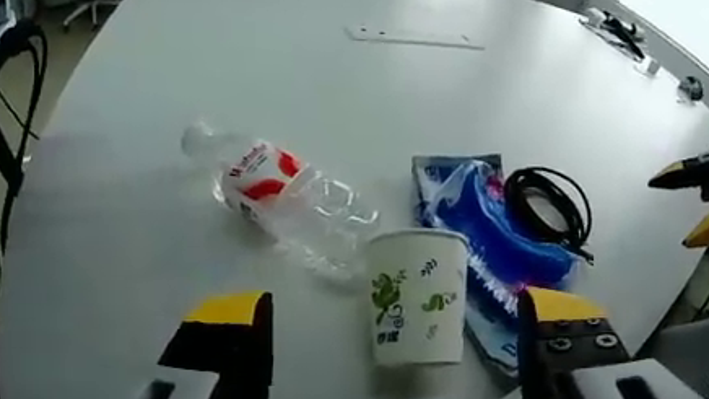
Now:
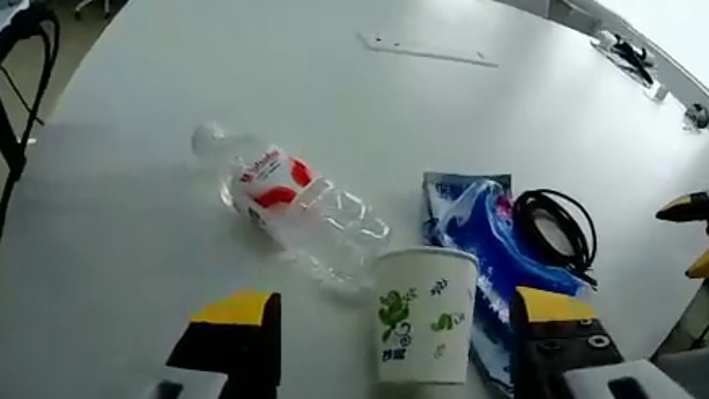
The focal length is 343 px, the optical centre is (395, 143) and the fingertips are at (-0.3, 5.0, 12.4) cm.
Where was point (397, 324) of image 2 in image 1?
[389, 307]
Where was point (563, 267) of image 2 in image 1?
[557, 243]
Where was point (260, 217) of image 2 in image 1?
[252, 210]
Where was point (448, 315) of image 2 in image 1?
[439, 295]
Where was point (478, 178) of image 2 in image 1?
[467, 159]
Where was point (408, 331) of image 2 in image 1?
[401, 313]
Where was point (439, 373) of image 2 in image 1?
[434, 354]
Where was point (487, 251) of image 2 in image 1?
[479, 231]
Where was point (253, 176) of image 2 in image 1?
[242, 170]
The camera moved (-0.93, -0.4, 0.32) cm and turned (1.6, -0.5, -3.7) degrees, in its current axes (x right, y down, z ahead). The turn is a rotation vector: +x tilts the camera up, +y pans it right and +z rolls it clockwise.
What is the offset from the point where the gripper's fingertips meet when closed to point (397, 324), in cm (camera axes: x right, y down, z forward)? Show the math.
In image 1: (389, 307)
Lens distortion: too large to triangulate
Estimated depth ≈ 17.4 cm
Right of the camera ≈ 0.1 cm
Down from the camera ≈ 10.2 cm
Offset = (right, down, depth) - fingertips = (0.1, 10.2, 17.4) - (-0.3, 5.0, 12.4) = (0.4, 5.2, 5.0) cm
Would the fingertips close on that exact spot? no
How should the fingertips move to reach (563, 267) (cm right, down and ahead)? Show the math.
In image 1: (557, 243)
Lens distortion: too large to triangulate
Estimated depth ≈ 27.5 cm
Right of the camera ≈ 15.5 cm
Down from the camera ≈ 11.4 cm
Offset = (right, down, depth) - fingertips = (15.5, 11.4, 27.5) - (-0.3, 5.0, 12.4) = (15.8, 6.4, 15.1) cm
Would the fingertips close on that exact spot? no
